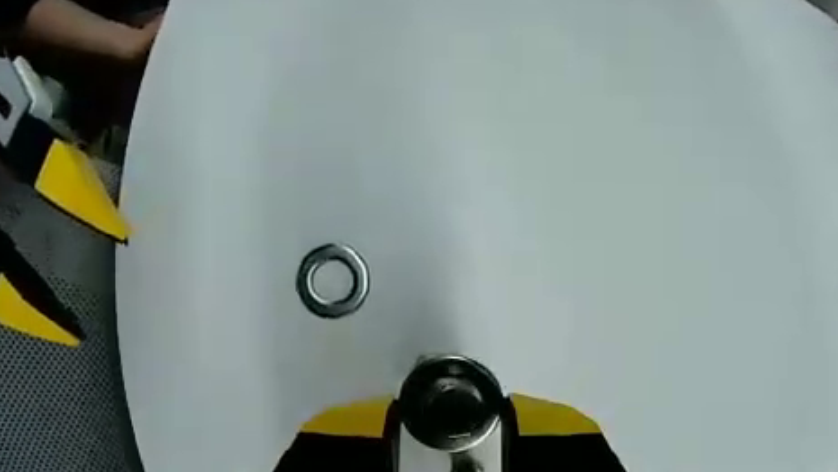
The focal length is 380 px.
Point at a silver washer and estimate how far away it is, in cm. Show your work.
Pixel: (327, 253)
Endpoints: (332, 244), (332, 317)
Apparent size = 317 - 244 = 73 px
Physical size ≈ 3.6 cm
Distance = focal length * physical size / apparent size = 380 * 3.6 / 73 = 18.7 cm
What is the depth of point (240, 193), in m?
0.189
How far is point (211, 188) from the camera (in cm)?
18.9
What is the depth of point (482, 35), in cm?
22.7
